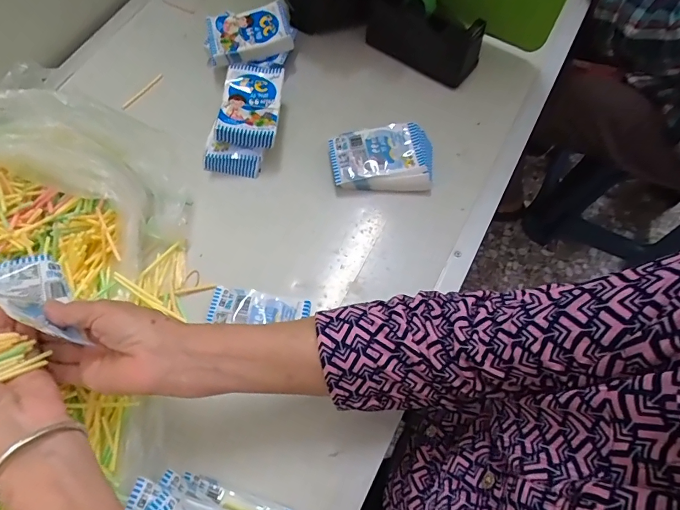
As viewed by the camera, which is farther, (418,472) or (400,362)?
(418,472)

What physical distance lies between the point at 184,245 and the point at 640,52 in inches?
26.27

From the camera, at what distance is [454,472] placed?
33.9 cm

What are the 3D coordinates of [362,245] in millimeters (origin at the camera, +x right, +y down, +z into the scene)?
(26, -10, 473)

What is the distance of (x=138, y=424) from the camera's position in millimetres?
373

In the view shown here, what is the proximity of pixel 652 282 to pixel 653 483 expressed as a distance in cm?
9.9

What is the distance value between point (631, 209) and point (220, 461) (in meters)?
1.342

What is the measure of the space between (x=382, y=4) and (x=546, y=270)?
2.837 ft

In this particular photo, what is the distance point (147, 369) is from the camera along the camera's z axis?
296 millimetres

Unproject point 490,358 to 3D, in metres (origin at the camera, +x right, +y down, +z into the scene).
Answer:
(0.102, 0.070, 0.284)

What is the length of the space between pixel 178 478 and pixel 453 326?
0.899 ft

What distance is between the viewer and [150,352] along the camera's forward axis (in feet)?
0.970

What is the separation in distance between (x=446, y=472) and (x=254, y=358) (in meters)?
0.185

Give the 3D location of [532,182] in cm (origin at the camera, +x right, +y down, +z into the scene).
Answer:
(56.9, -21.6, 124.7)

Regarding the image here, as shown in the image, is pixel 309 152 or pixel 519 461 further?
pixel 309 152

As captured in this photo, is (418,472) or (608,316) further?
(418,472)

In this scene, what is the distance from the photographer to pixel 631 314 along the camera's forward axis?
225 mm

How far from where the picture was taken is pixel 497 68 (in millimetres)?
581

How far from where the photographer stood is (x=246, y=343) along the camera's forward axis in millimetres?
308

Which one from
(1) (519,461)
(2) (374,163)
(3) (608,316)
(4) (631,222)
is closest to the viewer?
(3) (608,316)

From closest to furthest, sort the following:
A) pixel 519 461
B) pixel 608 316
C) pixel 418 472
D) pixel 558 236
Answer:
1. pixel 608 316
2. pixel 519 461
3. pixel 418 472
4. pixel 558 236

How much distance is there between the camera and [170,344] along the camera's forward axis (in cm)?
29.7

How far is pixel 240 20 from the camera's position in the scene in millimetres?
557
